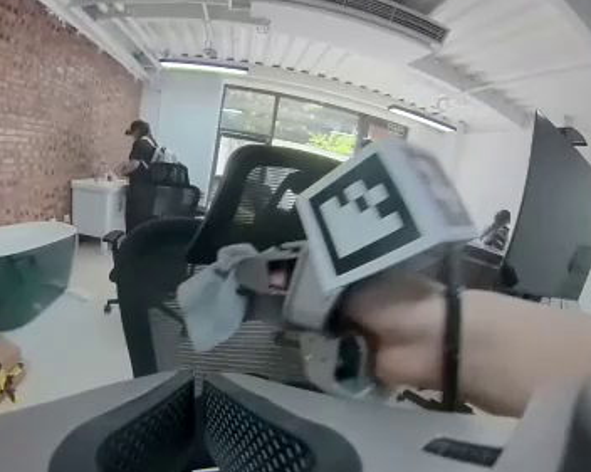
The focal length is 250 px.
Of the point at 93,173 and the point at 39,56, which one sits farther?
the point at 93,173

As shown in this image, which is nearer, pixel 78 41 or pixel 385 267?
pixel 385 267

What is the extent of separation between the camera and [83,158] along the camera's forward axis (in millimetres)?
2020

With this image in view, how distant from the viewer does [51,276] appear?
1135 millimetres

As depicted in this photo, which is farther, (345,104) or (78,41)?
(345,104)

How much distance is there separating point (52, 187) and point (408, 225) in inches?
107.40

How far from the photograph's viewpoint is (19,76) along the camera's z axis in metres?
0.921

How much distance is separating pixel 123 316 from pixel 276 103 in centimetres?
423.9

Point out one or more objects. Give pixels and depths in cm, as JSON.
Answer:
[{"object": "cloth", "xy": [217, 296], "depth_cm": 24.4}]

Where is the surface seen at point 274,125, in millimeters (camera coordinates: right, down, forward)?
(-262, -1771, 3943)

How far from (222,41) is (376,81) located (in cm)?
219.2

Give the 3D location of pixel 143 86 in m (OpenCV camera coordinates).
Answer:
(-2.190, -2.424, 3.126)

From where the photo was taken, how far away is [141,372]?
0.297 m

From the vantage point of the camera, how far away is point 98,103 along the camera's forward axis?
2.087 meters

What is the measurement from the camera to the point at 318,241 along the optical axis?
156mm

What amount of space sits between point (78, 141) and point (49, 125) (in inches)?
19.42

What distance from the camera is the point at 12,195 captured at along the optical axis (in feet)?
3.664

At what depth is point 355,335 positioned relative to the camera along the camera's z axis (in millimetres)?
165
